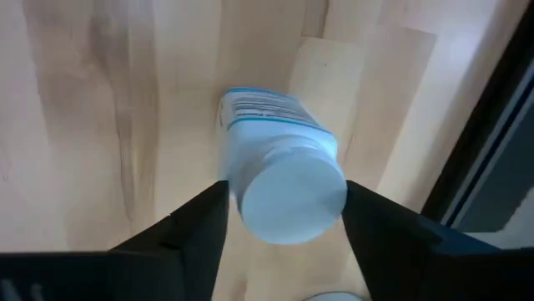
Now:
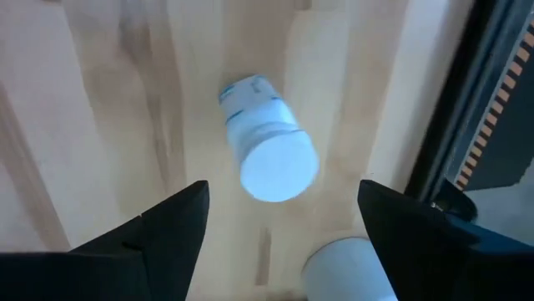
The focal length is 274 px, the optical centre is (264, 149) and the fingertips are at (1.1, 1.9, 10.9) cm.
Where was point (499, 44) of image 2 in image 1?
[528, 100]
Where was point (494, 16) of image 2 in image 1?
[528, 72]
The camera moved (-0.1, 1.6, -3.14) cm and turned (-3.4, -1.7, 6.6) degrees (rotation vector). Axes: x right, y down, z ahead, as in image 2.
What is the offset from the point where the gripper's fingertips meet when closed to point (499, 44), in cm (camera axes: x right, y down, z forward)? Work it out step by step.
In image 1: (528, 100)
Lens distortion: small
Corrected for the turn = (528, 100) rotated by (3.4, 1.7, -6.6) degrees = (540, 49)
Shift in x = 540 - 499 = 41 px
Pixels from centre = 540 - 264 = 276 px
Depth = (focal length × move right - pixels from centre × move ahead) / shift = (274 × (-0.1) - 276 × (-3.14)) / 41 = (-27.4 - (-866.64)) / 41 = 839.24 / 41 = 20.5 cm
Right of the camera ≈ 17.9 cm
Down from the camera ≈ -8.0 cm
From the fingertips = (right, down, depth) - fingertips = (17.9, -8.0, 20.5) - (1.1, 1.9, 10.9) = (16.8, -9.9, 9.6) cm
Between the fingers? no
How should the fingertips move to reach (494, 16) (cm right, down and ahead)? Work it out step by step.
In image 1: (528, 72)
Lens distortion: small
Corrected for the turn = (528, 72) rotated by (3.4, 1.7, -6.6) degrees = (538, 19)
Shift in x = 538 - 494 = 44 px
Pixels from centre = 538 - 264 = 274 px
Depth = (focal length × move right - pixels from centre × move ahead) / shift = (274 × (-0.1) - 274 × (-3.14)) / 44 = (-27.4 - (-860.36)) / 44 = 832.96 / 44 = 18.9 cm
Right of the camera ≈ 16.1 cm
Down from the camera ≈ -9.3 cm
From the fingertips = (right, down, depth) - fingertips = (16.1, -9.3, 18.9) - (1.1, 1.9, 10.9) = (15.0, -11.2, 8.0) cm
Between the fingers? no
